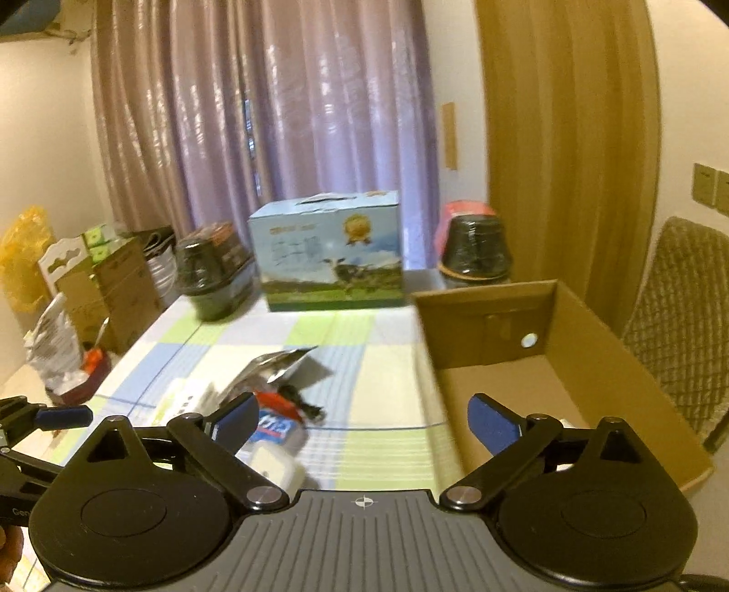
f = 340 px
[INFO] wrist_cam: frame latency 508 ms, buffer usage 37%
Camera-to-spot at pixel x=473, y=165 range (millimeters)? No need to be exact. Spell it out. seven hundred sixty-six millimetres
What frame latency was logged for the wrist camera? 508 ms
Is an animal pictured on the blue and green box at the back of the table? Yes, there is.
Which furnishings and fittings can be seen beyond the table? Curtains, a woven-back chair and wall switches
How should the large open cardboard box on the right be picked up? Grip one of its side walls firmly without crushing it, and keep it upright.
